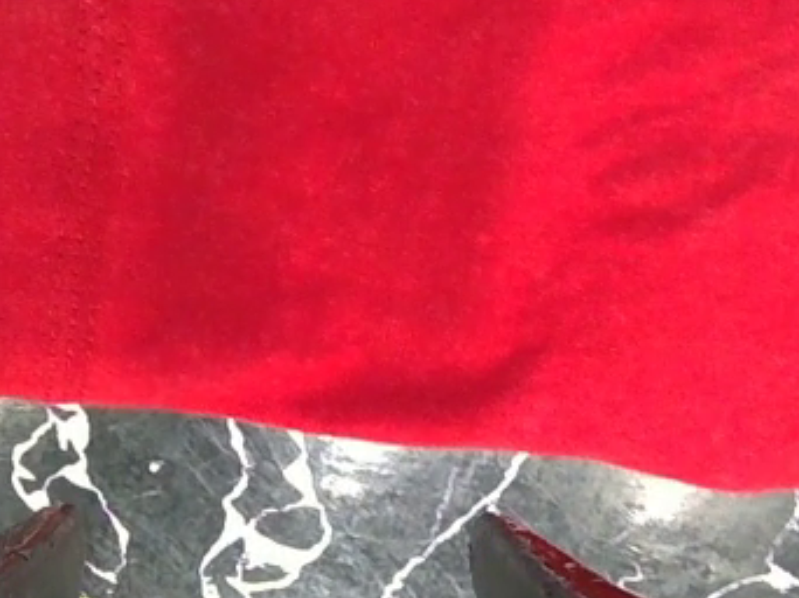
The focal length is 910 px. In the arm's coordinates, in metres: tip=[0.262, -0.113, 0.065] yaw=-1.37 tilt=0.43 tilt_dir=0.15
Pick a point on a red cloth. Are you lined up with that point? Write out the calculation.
Red cloth: at (624, 157)
Spot straight below the gripper: (274, 416)
Gap right in the image ≈ 0.064 m
Gap up in the image ≈ 0.054 m
Image right, in the arm's axes = (cos(yaw), sin(yaw)) = (cos(-1.37), sin(-1.37)) = (0.199, -0.980)
Image up, in the arm's axes = (-sin(yaw), cos(yaw)) = (0.980, 0.199)
Move = gap right * image right + gap up * image up = 0.064 * (0.199, -0.980) + 0.054 * (0.980, 0.199) = (0.066, -0.052) m
New position = tip + move = (0.262, -0.113) + (0.066, -0.052) = (0.328, -0.165) m
Length of the move = sqrt(0.066^2 + (-0.052)^2) = 0.084 m
Lined up (within 0.02 m)? 0.084 >= 0.02, so no
